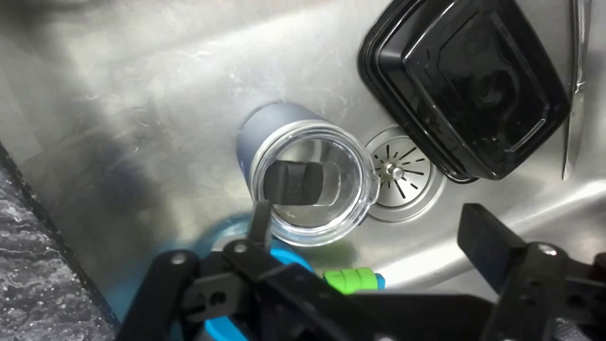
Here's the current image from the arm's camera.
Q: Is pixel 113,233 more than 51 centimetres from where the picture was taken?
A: No
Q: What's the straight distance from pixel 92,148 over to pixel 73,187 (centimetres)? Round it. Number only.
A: 6
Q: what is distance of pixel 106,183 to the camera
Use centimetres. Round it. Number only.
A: 29
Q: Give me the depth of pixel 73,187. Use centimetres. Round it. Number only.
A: 23
